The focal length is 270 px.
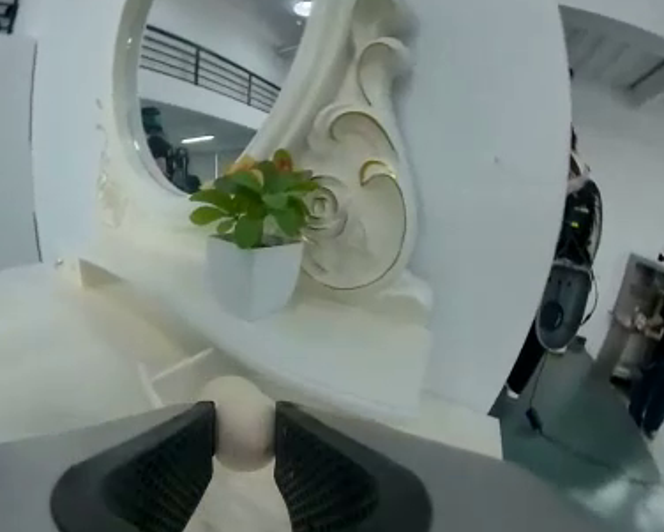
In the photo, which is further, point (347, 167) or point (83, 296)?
point (83, 296)

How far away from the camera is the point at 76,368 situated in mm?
194

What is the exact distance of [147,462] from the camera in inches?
1.94

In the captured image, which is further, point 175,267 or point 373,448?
point 175,267

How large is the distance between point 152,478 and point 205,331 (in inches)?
6.33

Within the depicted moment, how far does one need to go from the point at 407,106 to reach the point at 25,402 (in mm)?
486

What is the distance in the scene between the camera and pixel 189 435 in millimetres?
73

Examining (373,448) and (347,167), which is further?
(347,167)

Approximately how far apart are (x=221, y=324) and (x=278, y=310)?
5.6cm

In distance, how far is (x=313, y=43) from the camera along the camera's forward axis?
0.752ft

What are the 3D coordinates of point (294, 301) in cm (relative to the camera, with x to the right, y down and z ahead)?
(-3.9, 3.7, 27.5)

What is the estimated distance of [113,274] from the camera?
27.8 centimetres

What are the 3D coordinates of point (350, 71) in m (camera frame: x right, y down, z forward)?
(0.028, -0.189, 0.234)

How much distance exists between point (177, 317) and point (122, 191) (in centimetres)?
39.4

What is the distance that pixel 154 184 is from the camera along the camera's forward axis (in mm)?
390

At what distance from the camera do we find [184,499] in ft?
0.217

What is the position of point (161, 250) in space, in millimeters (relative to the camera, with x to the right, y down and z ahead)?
(-286, -28, 386)

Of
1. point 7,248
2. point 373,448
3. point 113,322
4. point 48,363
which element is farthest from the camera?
point 7,248

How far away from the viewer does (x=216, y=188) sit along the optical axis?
0.646 feet

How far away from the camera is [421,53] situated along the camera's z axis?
0.755ft

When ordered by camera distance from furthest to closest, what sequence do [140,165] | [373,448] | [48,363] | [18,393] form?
[140,165] > [48,363] > [18,393] > [373,448]

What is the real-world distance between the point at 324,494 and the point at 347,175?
252 millimetres

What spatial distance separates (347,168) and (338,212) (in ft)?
0.152
